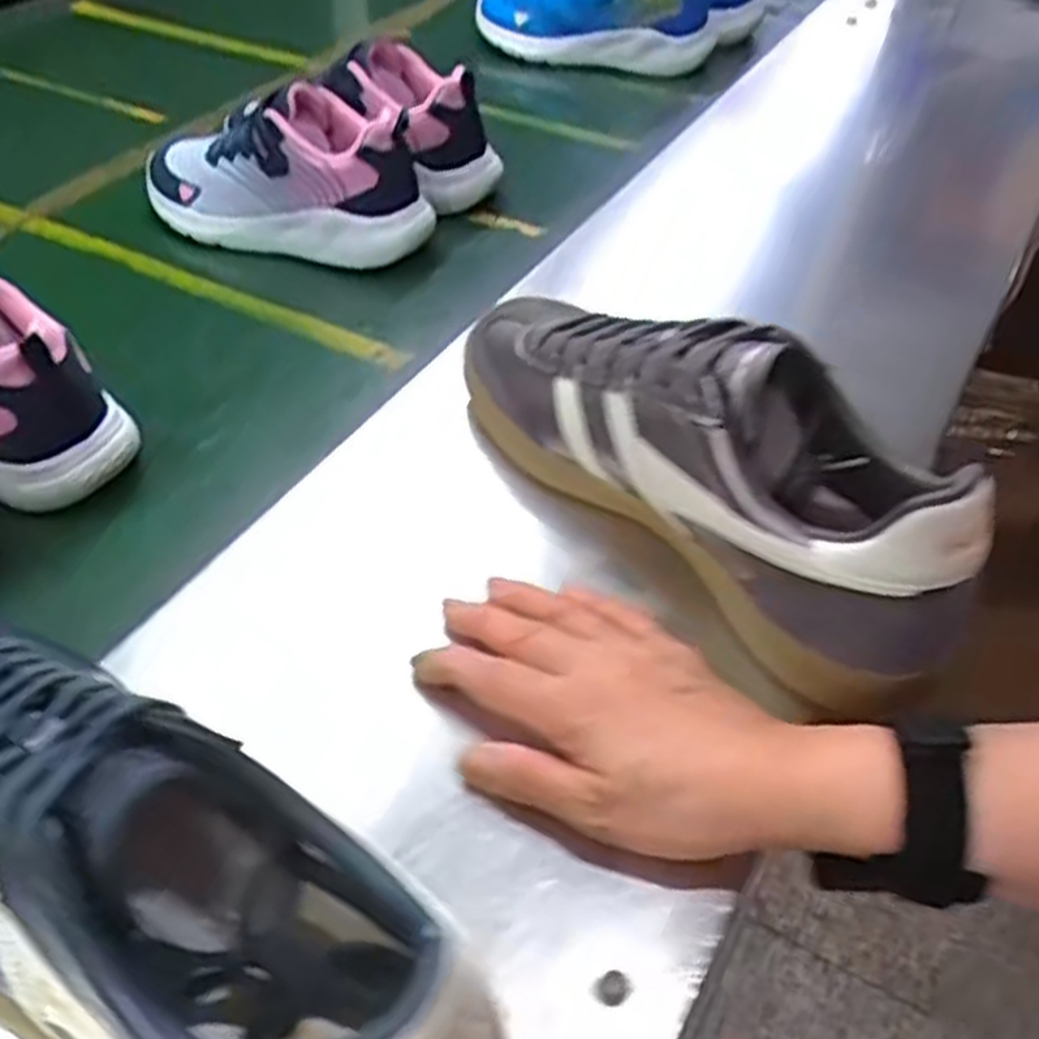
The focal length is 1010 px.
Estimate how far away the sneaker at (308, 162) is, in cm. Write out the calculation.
Opposite edges: (146, 164), (435, 212)
True size across the view ≈ 20.3 cm
Size in the image = √((435 − 146)² + (212 − 164)²) = 293 px
Depth = focal length × true size ÷ size in the image = 1010 × 20.3 ÷ 293 = 70.0 cm
